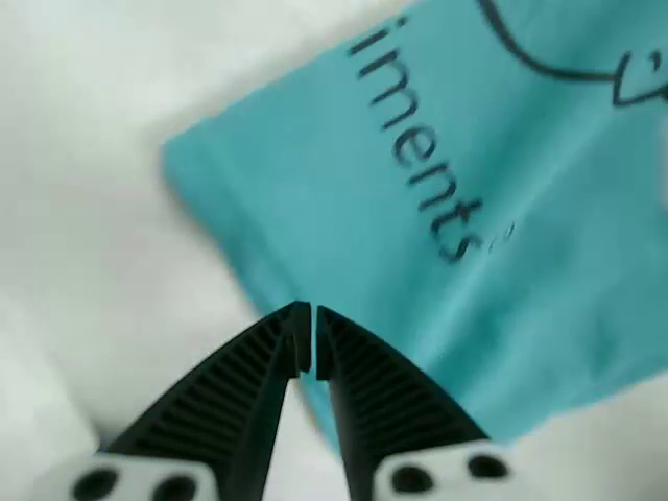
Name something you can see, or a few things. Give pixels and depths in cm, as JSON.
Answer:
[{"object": "table", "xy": [94, 187], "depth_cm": 14.3}]

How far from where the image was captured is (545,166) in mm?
159

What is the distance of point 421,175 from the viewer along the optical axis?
15.9 cm

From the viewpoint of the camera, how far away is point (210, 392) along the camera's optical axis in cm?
9.4

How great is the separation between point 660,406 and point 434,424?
151mm

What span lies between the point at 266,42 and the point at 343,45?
0.075 ft

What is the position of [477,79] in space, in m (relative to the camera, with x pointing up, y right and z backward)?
(0.052, 0.049, -0.151)

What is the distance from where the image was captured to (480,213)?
163mm

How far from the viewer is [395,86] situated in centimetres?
14.9

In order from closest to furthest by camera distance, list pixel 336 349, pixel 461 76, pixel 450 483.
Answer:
pixel 450 483 < pixel 336 349 < pixel 461 76

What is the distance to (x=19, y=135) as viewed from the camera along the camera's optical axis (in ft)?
0.450

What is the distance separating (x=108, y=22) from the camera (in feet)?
0.424

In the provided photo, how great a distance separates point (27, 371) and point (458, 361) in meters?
0.156

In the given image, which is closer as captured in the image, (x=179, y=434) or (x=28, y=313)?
(x=179, y=434)

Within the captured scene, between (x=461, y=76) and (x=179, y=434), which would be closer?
(x=179, y=434)

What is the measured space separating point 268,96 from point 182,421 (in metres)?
0.095

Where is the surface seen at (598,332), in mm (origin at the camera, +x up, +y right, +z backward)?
(-32, 101, -174)

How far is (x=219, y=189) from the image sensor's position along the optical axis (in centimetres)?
14.8
